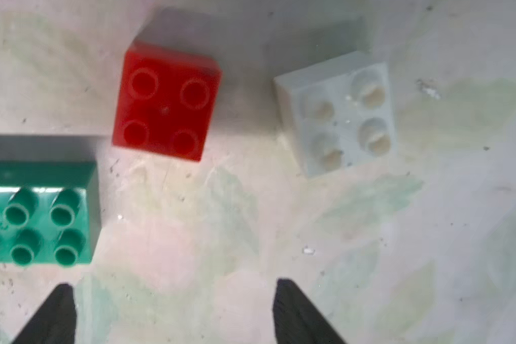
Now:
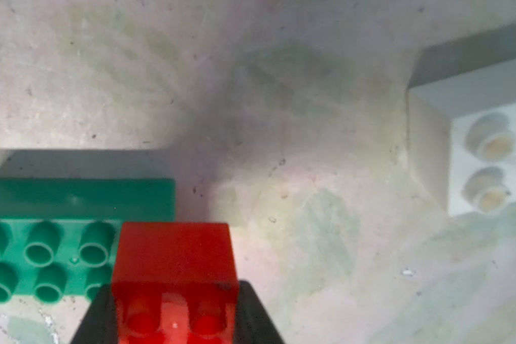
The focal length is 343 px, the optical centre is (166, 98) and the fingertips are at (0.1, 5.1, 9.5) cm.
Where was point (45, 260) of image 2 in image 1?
out of view
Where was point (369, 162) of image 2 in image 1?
[255, 143]
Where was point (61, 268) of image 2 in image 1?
out of view
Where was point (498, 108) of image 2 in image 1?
[319, 82]
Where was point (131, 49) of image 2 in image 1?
[50, 46]
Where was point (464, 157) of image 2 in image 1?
[304, 124]
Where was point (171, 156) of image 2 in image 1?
[89, 140]
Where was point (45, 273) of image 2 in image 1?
out of view
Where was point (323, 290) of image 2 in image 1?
[236, 270]
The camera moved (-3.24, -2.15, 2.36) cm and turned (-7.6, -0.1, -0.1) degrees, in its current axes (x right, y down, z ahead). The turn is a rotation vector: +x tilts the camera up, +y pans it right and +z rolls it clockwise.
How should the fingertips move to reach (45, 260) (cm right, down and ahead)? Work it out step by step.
In image 1: out of view, so can't triangulate
Depth by eye ≈ 10.0 cm
Right of the camera ≈ -3.5 cm
Down from the camera ≈ 4.4 cm
From the fingertips = (right, down, depth) - fingertips = (-3.5, 4.4, 10.0) - (0.1, 5.1, 9.5) = (-3.6, -0.7, 0.5) cm
Between the fingers? maybe
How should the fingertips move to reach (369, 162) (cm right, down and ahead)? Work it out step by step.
In image 1: (255, 143)
Lens distortion: small
With the camera's turn undone = (255, 143) rotated by (7.6, 0.1, 0.1) degrees = (255, 97)
Parallax in x = 255 - 369 = -114 px
Pixels from centre = 255 - 166 = 89 px
Depth = (focal length × move right - pixels from centre × move ahead) / parallax = (343 × (-3.24) - 89 × 2.36) / (-114) = (-1111.32 - 210.04) / (-114) = -1321.36 / (-114) = 11.6 cm
Right of the camera ≈ 6.9 cm
Down from the camera ≈ 2.0 cm
From the fingertips = (right, down, depth) - fingertips = (6.9, 2.0, 11.6) - (0.1, 5.1, 9.5) = (6.8, -3.1, 2.1) cm
Between the fingers? no
